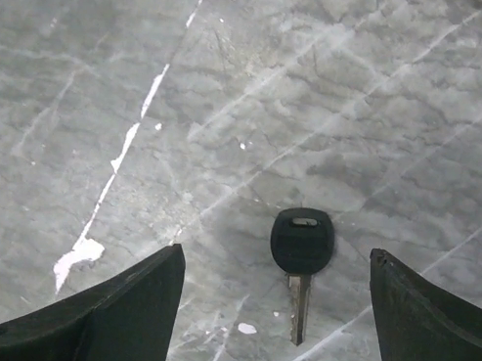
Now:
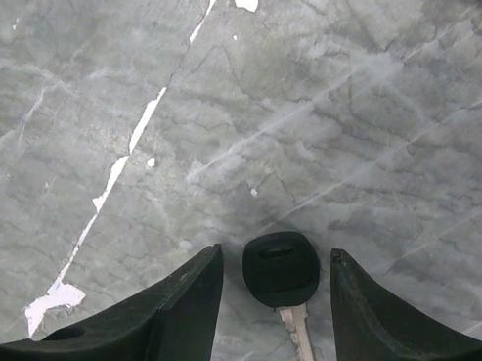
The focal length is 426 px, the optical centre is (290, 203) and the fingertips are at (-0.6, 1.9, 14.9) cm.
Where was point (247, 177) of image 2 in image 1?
[237, 133]
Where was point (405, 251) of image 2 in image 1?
[373, 190]
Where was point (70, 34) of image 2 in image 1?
[94, 27]
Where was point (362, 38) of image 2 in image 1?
[320, 14]
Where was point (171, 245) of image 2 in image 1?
[176, 197]
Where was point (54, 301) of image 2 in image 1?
[78, 256]
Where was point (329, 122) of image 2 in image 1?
[300, 83]
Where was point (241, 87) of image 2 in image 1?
[228, 59]
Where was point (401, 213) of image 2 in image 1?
[366, 156]
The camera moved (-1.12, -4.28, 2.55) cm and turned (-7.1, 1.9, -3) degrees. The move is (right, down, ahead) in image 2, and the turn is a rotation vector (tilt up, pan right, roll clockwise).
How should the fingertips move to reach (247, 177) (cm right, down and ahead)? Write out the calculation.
In image 1: (237, 133)
Lens distortion: small
Without the rotation = (237, 133) rotated by (7.1, -1.9, 3) degrees = (226, 74)
Disparity in y = 74 - 177 = -103 px
Pixels from centre = 74 - 203 = -129 px
Depth = (focal length * move down - pixels from centre * move ahead) / disparity = (426 * (-4.28) - (-129) * 2.55) / (-103) = (-1823.28 - (-328.95)) / (-103) = -1494.33 / (-103) = 14.5 cm
Right of the camera = (x - centre x) * depth / focal length = (247 - 290) * 14.5 / 426 = -1.5 cm
Down from the camera = (y - centre y) * depth / focal length = (177 - 203) * 14.5 / 426 = -0.9 cm
Offset = (right, down, depth) - fingertips = (-1.5, -0.9, 14.5) - (-0.6, 1.9, 14.9) = (-0.9, -2.8, -0.4) cm
If I closed now, would that point be between the fingertips? no
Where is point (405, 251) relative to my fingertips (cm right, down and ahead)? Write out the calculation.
In image 1: (373, 190)
Lens distortion: small
Without the rotation = (373, 190) rotated by (7.1, -1.9, 3) degrees = (361, 141)
Disparity in y = 141 - 251 = -110 px
Pixels from centre = 141 - 203 = -62 px
Depth = (focal length * move down - pixels from centre * move ahead) / disparity = (426 * (-4.28) - (-62) * 2.55) / (-110) = (-1823.28 - (-158.1)) / (-110) = -1665.18 / (-110) = 15.1 cm
Right of the camera = (x - centre x) * depth / focal length = (405 - 290) * 15.1 / 426 = 4.1 cm
Down from the camera = (y - centre y) * depth / focal length = (251 - 203) * 15.1 / 426 = 1.7 cm
Offset = (right, down, depth) - fingertips = (4.1, 1.7, 15.1) - (-0.6, 1.9, 14.9) = (4.7, -0.2, 0.2) cm
If I closed now, would that point be between the fingertips? maybe
